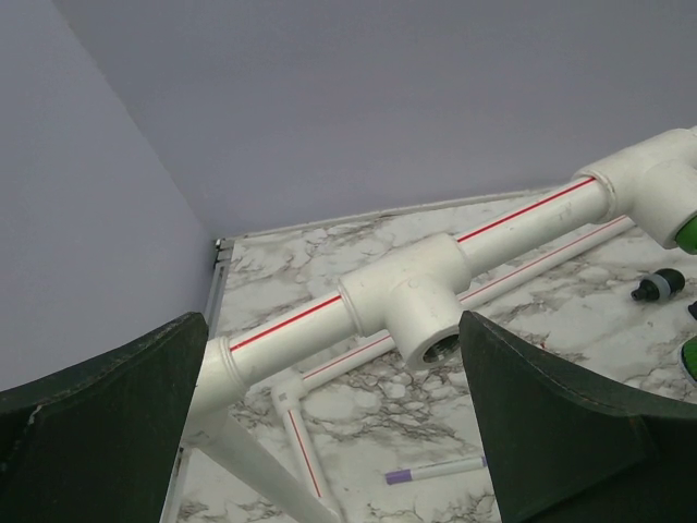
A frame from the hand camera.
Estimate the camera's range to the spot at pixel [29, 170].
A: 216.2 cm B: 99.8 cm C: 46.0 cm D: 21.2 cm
C
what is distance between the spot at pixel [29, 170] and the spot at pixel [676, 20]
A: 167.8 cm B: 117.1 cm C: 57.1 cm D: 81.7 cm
D
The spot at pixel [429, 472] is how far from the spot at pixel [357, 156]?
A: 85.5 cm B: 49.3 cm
B
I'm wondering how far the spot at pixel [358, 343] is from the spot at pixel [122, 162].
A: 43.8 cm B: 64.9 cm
A
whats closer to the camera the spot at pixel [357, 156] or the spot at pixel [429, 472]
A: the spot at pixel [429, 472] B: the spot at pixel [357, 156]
A
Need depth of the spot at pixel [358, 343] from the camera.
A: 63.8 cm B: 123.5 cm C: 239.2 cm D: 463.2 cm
A
